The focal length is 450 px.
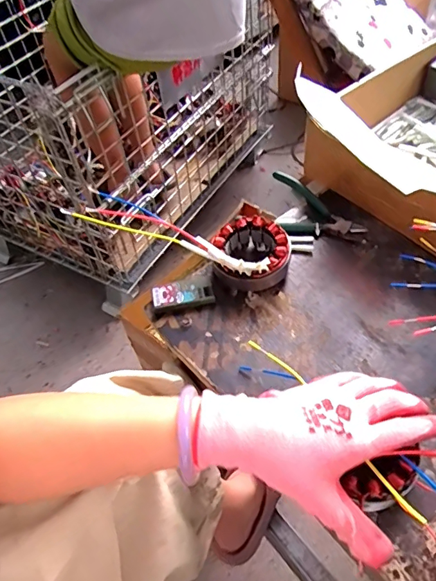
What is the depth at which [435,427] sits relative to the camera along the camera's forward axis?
0.34 meters

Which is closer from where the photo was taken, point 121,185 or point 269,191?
point 121,185

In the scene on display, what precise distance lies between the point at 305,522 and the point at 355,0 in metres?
1.19

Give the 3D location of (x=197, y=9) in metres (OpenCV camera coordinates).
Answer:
(-0.033, -0.452, 0.729)

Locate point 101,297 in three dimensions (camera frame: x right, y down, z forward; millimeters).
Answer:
(-319, 19, 1245)

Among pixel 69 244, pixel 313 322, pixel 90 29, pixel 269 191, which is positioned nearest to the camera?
pixel 313 322

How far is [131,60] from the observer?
77.9cm

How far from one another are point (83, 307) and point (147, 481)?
2.942ft

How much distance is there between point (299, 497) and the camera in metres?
0.32

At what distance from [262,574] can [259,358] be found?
567mm

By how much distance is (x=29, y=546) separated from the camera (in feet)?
1.10

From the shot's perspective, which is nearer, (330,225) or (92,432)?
(92,432)

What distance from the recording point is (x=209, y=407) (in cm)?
32.6

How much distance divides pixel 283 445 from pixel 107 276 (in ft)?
2.91

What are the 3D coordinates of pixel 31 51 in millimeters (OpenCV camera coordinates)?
(-533, -683, 1296)

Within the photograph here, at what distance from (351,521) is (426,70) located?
61.3 cm

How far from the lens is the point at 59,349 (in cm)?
116.9

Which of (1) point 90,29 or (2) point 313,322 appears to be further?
(1) point 90,29

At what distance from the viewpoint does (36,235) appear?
46.75 inches

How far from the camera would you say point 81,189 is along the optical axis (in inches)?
36.83

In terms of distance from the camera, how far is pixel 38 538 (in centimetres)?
34.0

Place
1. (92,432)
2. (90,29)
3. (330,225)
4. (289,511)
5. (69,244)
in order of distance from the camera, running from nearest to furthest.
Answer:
(92,432), (330,225), (90,29), (289,511), (69,244)

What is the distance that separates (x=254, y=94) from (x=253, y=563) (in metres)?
1.16
